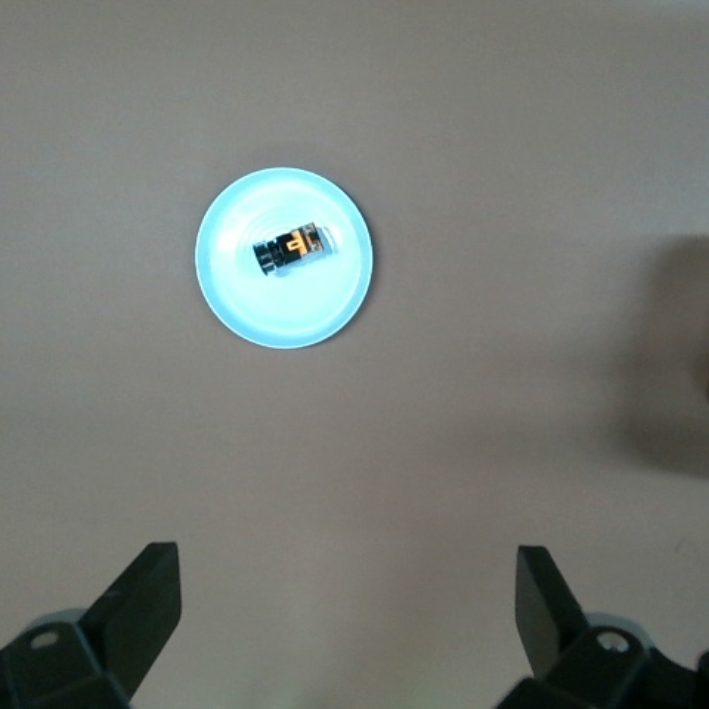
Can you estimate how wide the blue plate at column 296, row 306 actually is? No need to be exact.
about 18 cm
